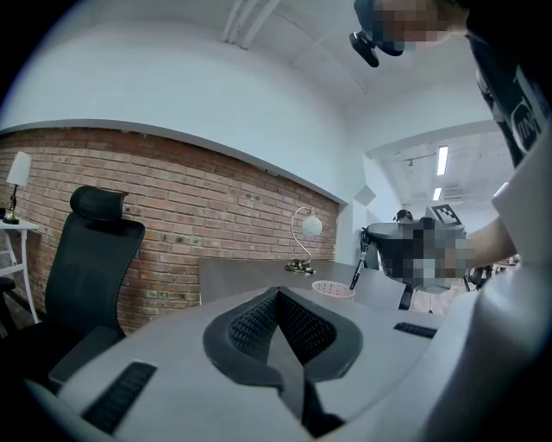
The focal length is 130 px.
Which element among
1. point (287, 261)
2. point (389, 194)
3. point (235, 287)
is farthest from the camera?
point (389, 194)

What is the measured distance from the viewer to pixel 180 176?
2.168ft

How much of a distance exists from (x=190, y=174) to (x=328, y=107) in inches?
75.92

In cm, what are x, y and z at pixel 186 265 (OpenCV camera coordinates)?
(-53.0, 26.6, 66.0)

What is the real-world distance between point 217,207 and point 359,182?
148.6 cm

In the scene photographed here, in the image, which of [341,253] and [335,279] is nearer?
[335,279]

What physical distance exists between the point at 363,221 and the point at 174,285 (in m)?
1.988

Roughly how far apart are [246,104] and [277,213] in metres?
0.890

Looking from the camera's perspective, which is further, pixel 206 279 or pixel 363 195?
pixel 363 195

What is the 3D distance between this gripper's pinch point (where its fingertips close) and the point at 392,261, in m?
0.233

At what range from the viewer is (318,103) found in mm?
1278

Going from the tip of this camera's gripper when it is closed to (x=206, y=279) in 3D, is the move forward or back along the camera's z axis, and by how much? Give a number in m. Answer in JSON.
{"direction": "forward", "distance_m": 0.309}

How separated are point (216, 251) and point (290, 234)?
0.603 m

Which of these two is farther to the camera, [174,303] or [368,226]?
[174,303]

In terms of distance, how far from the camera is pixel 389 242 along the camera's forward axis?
0.637ft

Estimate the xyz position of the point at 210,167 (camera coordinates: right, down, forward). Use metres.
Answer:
(-0.431, -0.351, 0.760)

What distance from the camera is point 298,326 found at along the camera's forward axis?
77 millimetres

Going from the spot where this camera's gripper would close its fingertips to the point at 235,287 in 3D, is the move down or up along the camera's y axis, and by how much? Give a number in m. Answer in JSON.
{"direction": "down", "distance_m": 0.175}

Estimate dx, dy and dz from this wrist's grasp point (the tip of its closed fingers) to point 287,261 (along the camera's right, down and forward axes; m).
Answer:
(0.084, 0.269, 0.896)

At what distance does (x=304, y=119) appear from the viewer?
3.592ft

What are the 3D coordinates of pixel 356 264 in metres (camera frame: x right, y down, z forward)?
(0.942, 0.515, 1.338)

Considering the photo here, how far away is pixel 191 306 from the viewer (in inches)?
25.49

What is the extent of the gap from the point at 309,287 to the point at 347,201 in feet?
4.133

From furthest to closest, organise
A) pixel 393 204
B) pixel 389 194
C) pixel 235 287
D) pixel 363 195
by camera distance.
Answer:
pixel 393 204 > pixel 389 194 > pixel 363 195 > pixel 235 287

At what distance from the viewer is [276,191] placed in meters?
1.039

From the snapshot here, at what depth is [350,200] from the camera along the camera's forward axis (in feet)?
4.595

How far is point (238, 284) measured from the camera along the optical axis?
435 mm
